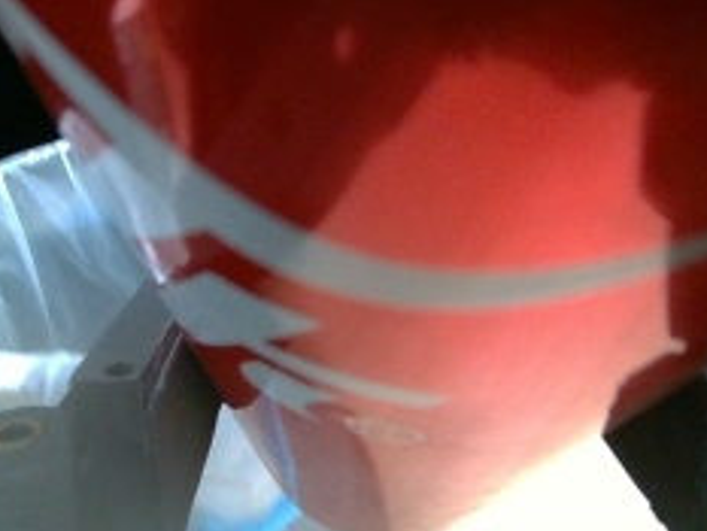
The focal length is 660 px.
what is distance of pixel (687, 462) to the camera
approximately 8 centimeters

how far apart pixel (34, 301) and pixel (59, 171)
approximately 7 centimeters

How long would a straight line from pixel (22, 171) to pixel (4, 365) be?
approximately 20 centimeters

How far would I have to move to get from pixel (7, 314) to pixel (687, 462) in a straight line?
approximately 35 centimeters

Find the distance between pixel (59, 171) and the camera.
approximately 36 centimeters

